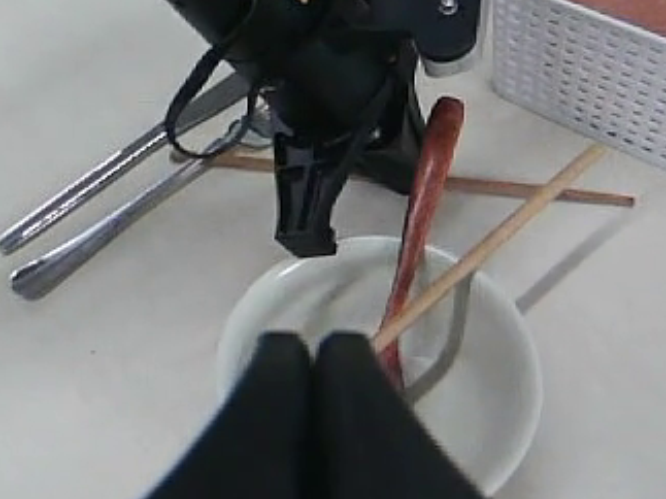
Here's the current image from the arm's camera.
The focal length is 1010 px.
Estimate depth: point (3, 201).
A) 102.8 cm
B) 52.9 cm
B) 52.9 cm
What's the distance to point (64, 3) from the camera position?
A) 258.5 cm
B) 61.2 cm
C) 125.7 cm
B) 61.2 cm
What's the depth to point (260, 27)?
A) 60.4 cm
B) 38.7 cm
B) 38.7 cm
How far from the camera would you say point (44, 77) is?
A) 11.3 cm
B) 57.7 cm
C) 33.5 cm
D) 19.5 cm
B) 57.7 cm
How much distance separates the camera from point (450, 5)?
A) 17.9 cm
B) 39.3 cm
B) 39.3 cm
